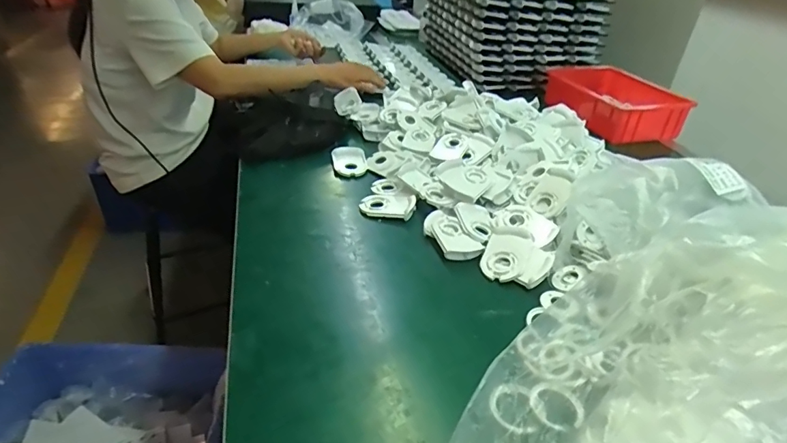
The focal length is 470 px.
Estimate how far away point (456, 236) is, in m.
0.654
